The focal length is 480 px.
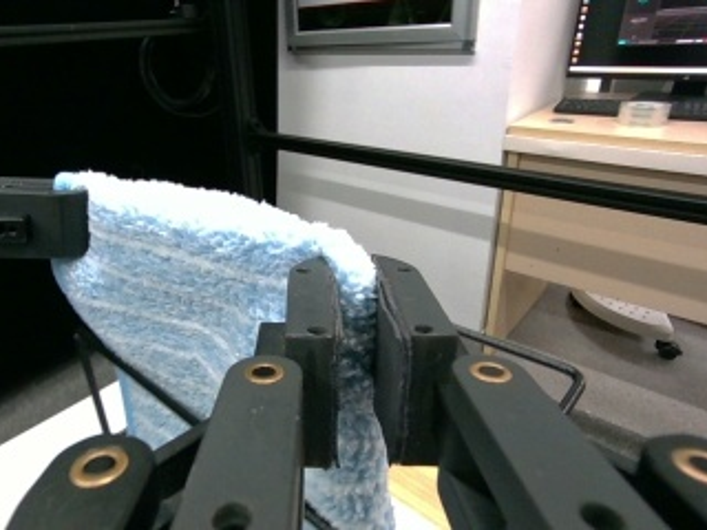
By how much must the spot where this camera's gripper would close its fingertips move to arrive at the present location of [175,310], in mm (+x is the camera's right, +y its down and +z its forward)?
(-58, 7, 44)

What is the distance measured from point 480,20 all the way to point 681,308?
830mm

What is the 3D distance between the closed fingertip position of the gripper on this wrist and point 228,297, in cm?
4.5

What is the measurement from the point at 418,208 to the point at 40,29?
107.3cm

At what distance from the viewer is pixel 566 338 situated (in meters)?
1.65

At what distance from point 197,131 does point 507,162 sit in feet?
3.01

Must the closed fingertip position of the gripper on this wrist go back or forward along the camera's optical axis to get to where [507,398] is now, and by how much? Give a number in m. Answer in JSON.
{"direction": "back", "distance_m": 0.047}

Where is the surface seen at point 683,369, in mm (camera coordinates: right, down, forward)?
(969, 310, 1505)

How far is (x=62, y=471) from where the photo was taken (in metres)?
0.05

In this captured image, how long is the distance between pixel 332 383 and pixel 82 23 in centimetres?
130.9

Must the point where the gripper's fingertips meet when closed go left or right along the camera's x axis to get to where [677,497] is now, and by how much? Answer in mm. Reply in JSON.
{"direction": "right", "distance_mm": 36}

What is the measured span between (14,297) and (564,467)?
5.119 ft

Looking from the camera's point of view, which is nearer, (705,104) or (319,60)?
(705,104)

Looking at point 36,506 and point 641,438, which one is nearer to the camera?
point 36,506

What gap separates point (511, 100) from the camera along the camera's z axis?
4.010 feet

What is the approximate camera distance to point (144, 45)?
1240mm

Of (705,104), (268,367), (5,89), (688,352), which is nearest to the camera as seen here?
(268,367)

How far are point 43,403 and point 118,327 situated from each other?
150.0cm

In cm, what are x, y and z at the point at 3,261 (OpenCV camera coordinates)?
(-95.8, -0.9, 121.8)

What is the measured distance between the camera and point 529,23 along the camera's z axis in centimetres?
118.4

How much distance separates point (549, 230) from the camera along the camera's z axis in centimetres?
132.6

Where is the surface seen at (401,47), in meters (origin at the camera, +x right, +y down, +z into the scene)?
(0.125, -0.588, 1.310)

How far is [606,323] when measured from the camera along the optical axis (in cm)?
172.2

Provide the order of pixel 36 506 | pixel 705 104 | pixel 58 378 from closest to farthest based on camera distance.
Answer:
pixel 36 506 → pixel 705 104 → pixel 58 378

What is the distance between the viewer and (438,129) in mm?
1331

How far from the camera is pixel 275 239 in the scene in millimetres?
122

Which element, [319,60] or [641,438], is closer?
[641,438]
